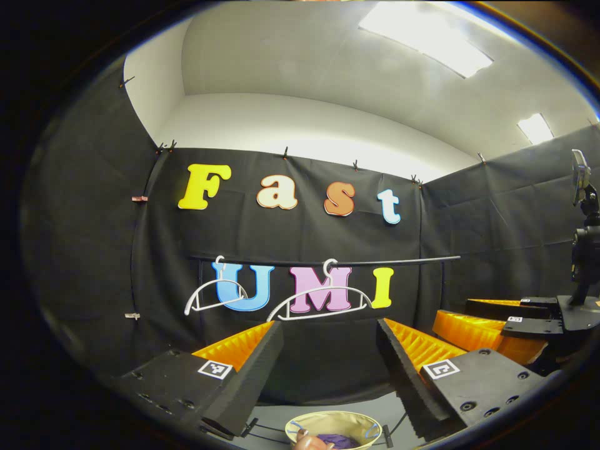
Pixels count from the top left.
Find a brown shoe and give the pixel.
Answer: I can't answer that: there isn't a brown shoe in the photo.
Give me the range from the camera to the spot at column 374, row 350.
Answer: Close to 94.2cm.
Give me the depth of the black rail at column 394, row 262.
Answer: It's 52.5cm away.
